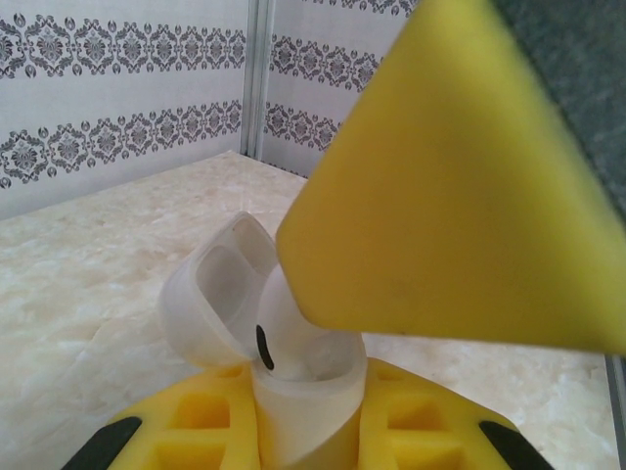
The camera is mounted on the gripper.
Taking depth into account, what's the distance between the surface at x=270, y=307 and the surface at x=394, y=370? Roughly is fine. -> The actual distance between the surface at x=270, y=307 and the surface at x=394, y=370 is close to 3 centimeters.
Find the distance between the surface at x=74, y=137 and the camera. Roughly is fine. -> The range from the camera to the surface at x=74, y=137 is 55 centimeters.
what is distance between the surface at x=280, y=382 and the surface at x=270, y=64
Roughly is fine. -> The 3D distance between the surface at x=280, y=382 and the surface at x=270, y=64 comes to 83 centimeters.
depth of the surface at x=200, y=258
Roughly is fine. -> The surface at x=200, y=258 appears at a camera distance of 7 centimeters.
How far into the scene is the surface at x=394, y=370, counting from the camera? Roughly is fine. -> Measured from the camera, the surface at x=394, y=370 is 8 centimeters away.
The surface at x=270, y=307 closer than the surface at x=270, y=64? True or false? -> True.
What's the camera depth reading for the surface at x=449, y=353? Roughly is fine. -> The surface at x=449, y=353 appears at a camera distance of 40 centimeters.
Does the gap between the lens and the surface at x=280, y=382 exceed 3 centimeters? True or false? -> True.
